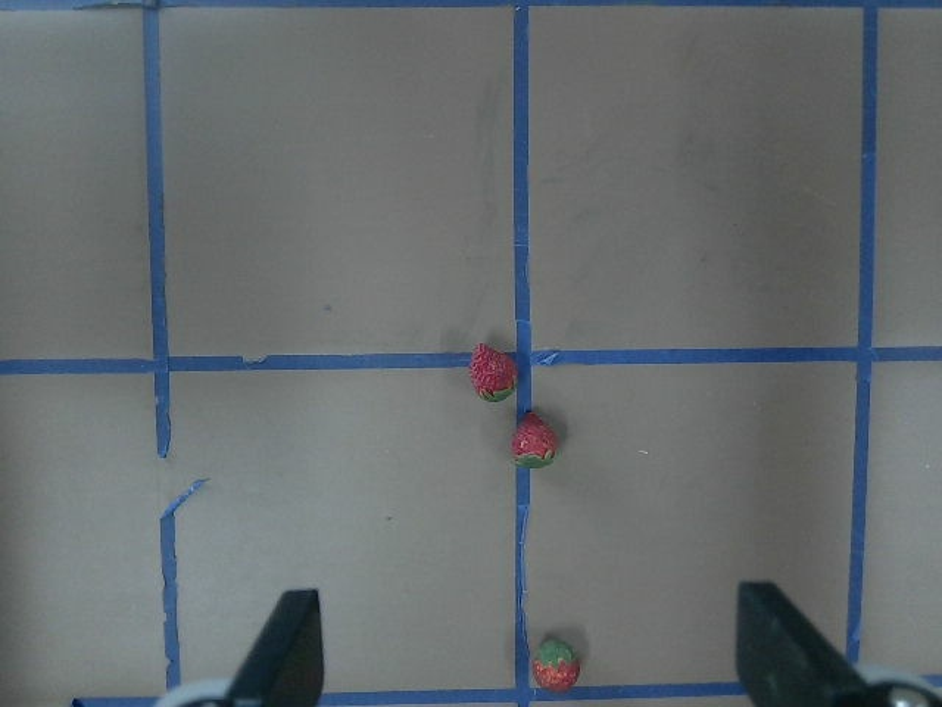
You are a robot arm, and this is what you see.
Estimate how far from the lens the strawberry at (492, 371) is.
[A] 82.0 cm
[B] 43.4 cm
[C] 155.0 cm
[D] 22.9 cm
=> [B]
What's the minimum gripper opening that fits around the strawberry at (492, 371)?
[A] 1.8 cm
[B] 4.8 cm
[C] 2.9 cm
=> [C]
